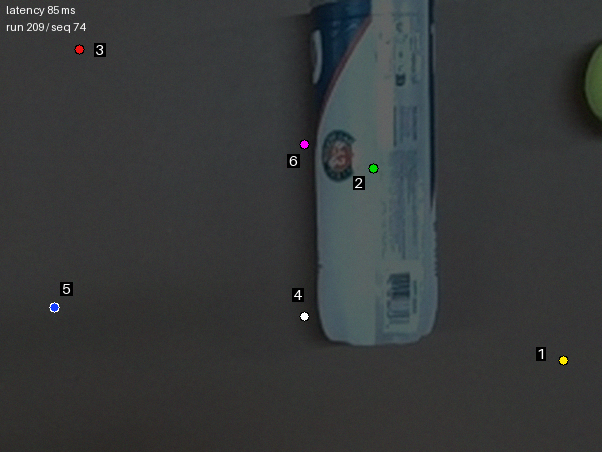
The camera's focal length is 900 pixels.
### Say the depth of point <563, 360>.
Approximately 628 mm.

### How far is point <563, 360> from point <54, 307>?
Approximately 352 mm.

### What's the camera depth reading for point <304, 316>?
Approximately 612 mm.

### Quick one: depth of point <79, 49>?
Approximately 588 mm.

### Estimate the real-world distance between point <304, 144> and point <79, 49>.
Approximately 158 mm.

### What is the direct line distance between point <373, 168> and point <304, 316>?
Approximately 124 mm.

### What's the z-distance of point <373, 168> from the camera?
Approximately 544 mm.

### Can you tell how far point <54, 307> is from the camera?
Approximately 597 mm.

